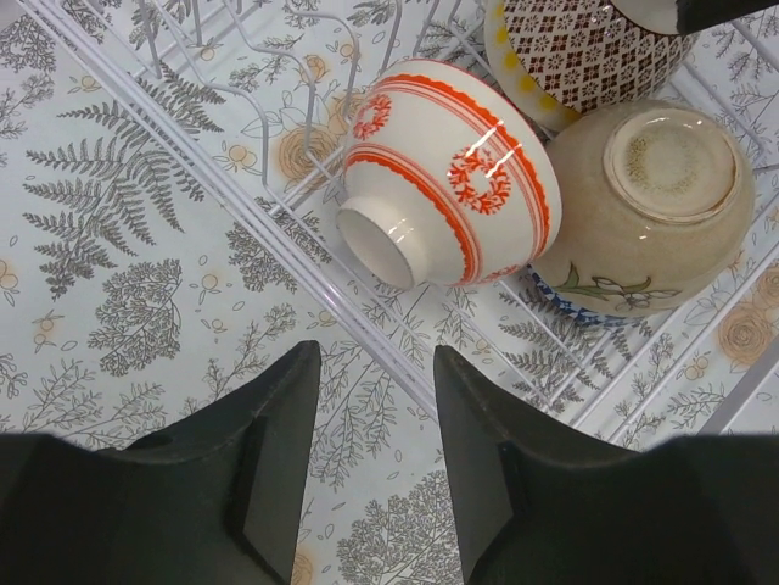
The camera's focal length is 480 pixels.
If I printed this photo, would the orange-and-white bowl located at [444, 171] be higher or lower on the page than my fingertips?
higher
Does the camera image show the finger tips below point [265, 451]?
no
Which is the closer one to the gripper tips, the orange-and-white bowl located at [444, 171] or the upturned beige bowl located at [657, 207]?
orange-and-white bowl
